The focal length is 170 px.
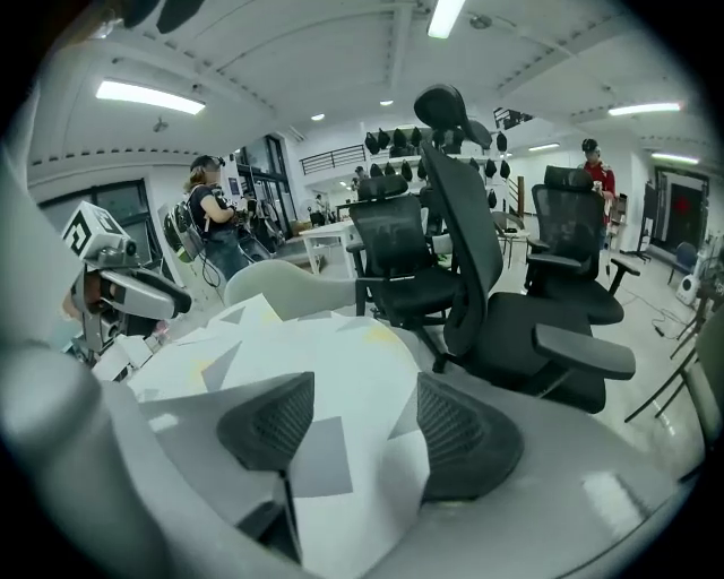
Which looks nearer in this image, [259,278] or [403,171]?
[259,278]

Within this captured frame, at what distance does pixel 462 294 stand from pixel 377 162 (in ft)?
6.89

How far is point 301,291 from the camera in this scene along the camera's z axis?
24.18 inches

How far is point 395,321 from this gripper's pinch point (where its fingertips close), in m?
0.56

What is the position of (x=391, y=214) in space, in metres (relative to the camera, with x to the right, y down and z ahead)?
(0.204, -0.530, 1.157)

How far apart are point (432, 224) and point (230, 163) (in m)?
4.84

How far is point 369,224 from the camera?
1.15 m

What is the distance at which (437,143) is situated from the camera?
1712 millimetres

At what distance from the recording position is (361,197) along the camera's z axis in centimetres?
112.1

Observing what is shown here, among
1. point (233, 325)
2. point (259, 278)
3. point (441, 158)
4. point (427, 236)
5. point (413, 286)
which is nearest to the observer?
point (441, 158)

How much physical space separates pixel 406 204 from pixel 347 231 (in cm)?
49.2

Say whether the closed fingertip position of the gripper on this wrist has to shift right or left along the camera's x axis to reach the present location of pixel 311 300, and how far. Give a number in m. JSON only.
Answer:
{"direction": "left", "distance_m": 0.191}

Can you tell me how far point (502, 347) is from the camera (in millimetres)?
401

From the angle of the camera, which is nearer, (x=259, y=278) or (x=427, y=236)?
(x=259, y=278)

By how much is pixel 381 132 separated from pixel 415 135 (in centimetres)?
42.6

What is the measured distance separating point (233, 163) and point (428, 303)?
534.9cm

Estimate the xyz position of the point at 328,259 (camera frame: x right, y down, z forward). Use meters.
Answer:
(-0.705, -0.577, 3.372)

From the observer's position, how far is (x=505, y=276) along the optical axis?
1781mm

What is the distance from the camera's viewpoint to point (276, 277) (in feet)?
1.88

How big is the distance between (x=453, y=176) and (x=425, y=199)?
1655mm

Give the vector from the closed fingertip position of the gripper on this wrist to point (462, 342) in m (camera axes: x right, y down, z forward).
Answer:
(0.296, 0.106, 0.341)

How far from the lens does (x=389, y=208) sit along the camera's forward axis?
1.16 m

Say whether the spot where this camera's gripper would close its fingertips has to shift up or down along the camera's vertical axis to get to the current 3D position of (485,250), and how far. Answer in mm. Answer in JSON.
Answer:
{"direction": "up", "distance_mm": 165}

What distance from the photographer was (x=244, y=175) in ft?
12.57

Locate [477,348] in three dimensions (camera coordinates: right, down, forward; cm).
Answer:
(33.4, 17.8, 42.8)

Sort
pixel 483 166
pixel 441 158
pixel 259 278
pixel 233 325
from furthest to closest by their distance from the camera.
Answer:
pixel 483 166 → pixel 259 278 → pixel 233 325 → pixel 441 158
